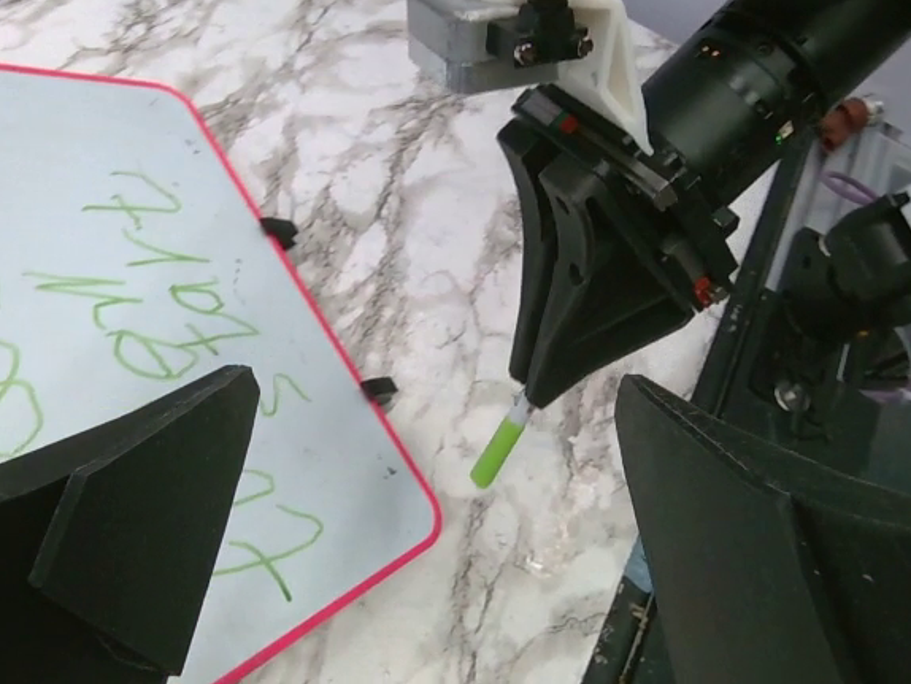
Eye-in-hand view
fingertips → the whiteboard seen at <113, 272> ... 30.4 cm
